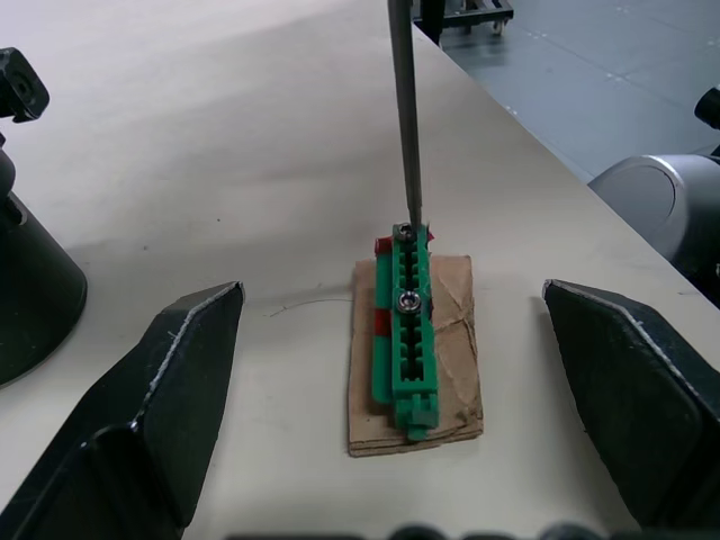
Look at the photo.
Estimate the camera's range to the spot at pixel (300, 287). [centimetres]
11.5 cm
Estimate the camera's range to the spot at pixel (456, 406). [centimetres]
8.7 cm
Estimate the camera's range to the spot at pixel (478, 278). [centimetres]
11.1 cm
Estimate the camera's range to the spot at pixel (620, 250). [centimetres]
11.3 cm
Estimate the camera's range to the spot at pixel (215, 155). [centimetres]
16.3 cm
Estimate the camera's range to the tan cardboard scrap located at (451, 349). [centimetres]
9.6 cm
